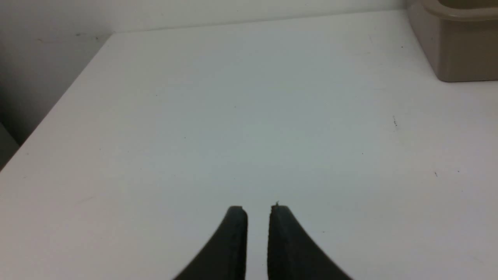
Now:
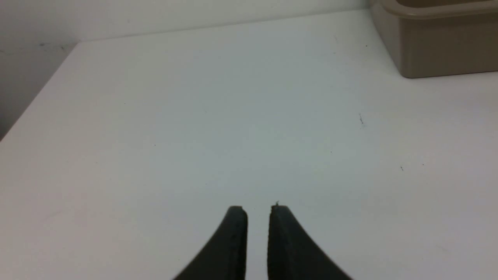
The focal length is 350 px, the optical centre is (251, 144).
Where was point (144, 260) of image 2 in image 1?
[169, 250]
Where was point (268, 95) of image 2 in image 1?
[298, 93]
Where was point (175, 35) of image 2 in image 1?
[207, 29]
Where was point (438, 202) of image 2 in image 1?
[473, 212]
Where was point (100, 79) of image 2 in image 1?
[133, 70]
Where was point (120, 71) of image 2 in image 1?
[152, 63]
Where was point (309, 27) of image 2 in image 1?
[343, 25]
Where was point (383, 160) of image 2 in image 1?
[415, 165]
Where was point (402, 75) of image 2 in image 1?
[439, 79]
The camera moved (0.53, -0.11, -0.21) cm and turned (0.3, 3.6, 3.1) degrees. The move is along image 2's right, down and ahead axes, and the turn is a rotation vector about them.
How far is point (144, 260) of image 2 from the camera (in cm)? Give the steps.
Same point in image 1: (169, 250)
Lens distortion: small
With the camera's turn undone = (169, 250) rotated by (-0.3, -3.6, -3.1) degrees = (151, 259)
Parallax in x = 151 - 144 = 7 px, too small to triangulate
Estimated depth ≈ 25.7 cm
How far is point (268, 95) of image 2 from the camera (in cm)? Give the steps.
Same point in image 1: (298, 93)
Lens distortion: small
With the camera's turn undone = (298, 93) rotated by (-0.3, -3.6, -3.1) degrees = (273, 93)
Parallax in x = 273 - 268 = 5 px, too small to triangulate
Estimated depth ≈ 40.4 cm
